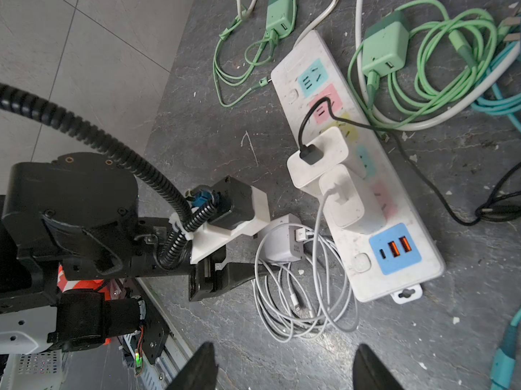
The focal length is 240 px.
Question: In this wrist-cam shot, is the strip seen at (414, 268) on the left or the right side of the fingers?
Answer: right

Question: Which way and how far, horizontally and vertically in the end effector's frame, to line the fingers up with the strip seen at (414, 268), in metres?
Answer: right by 0.110 / down by 0.040

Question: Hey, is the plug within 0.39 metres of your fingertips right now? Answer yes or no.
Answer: Yes.

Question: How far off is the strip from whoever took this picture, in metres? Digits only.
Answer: 0.202

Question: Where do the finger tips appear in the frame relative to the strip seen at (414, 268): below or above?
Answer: Below.

